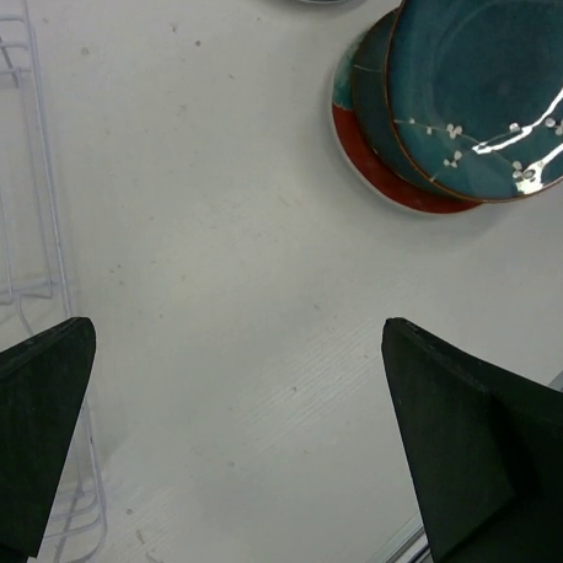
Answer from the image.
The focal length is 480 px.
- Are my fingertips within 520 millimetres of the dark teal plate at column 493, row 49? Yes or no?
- Yes.
